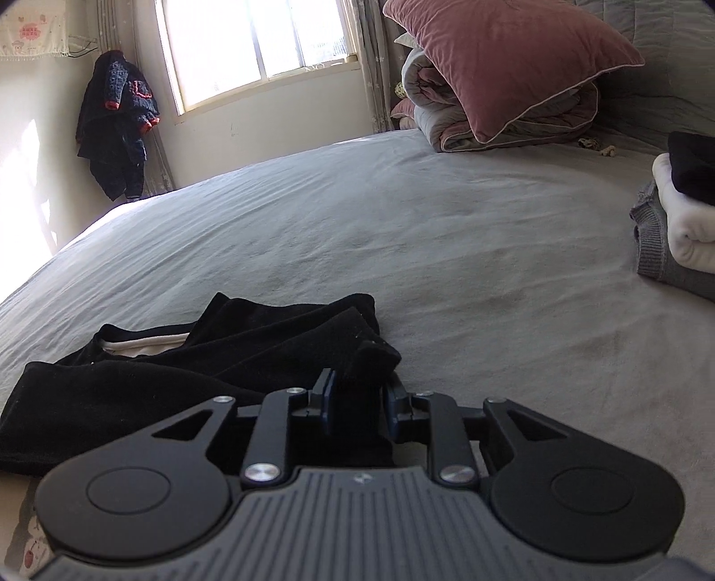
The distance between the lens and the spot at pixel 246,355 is 0.21 metres.
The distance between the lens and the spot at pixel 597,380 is 0.14 metres.
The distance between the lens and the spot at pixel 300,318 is 0.23 metres.
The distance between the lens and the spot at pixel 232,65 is 1.91 metres.
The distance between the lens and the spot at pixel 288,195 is 0.61 metres.
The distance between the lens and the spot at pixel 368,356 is 0.12 metres.
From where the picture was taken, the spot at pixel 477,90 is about 0.51 metres away.
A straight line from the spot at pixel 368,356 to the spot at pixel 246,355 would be 0.12 metres long.
